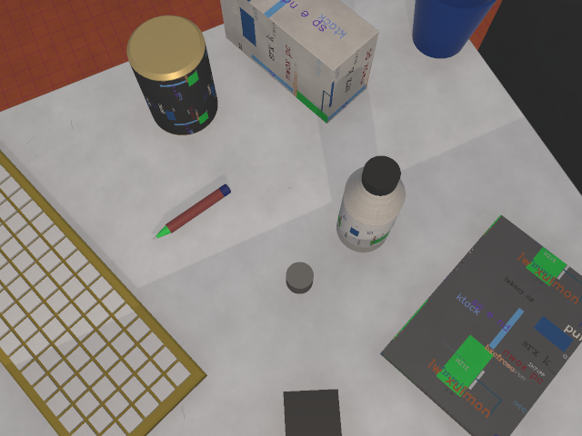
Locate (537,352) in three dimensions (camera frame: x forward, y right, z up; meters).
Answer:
(0.525, 0.225, -0.123)

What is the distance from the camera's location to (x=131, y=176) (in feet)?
1.97

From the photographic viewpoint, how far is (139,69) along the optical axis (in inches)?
20.44

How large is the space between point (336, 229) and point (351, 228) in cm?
5.4

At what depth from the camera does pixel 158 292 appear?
0.56 m

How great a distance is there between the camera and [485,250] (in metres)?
0.56

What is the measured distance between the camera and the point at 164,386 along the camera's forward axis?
50.7cm

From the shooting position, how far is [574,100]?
2.913ft

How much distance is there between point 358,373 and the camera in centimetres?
52.8

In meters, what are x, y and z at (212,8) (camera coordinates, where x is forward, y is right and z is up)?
(1.468, -0.204, 0.542)

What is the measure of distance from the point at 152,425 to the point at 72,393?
0.08m

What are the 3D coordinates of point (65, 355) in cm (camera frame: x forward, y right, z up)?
(51.7, -21.0, -12.8)

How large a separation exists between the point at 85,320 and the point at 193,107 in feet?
0.77

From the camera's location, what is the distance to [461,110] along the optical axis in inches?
24.76

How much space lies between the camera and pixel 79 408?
0.50 metres
